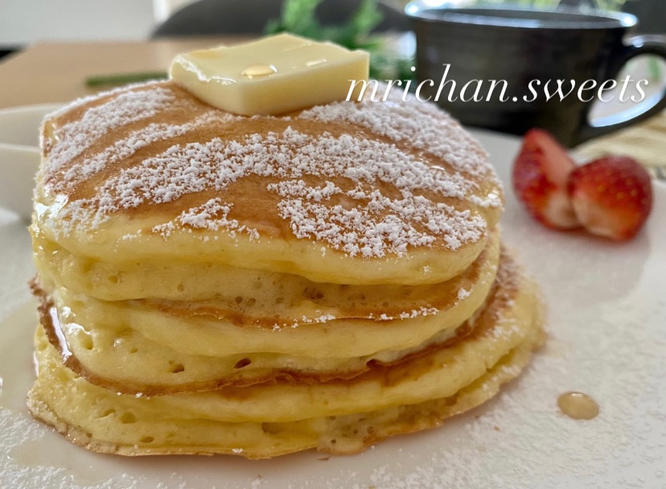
Let's figure out how wide the sliced strawberry located at (544,180) is. I need it in inches. Answer: I'd estimate 0.8 inches.
Could you tell me how long the golden brown pancake located at (302,402) is in the real world, in inches? Answer: Around 4.2 inches long.
Next: the top pancake located at (267,188) or the sliced strawberry located at (544,180), which is closer to the camera? Answer: The top pancake is nearer the lens.
What is the longest dimension of the top pancake located at (267,188), in inches? Answer: About 3.7 inches.
The pat of butter located at (271,74) — depth, in inches? Answer: It's roughly 8.1 inches from the lens.
Straight-line distance, the syrup drip on plate located at (577,405) to the sliced strawberry located at (544,180), in inches? Answer: The distance is about 3.8 inches.
How long is the sliced strawberry located at (544,180), measured along its longest visible side, in inches? Answer: Somewhere around 1.2 inches.
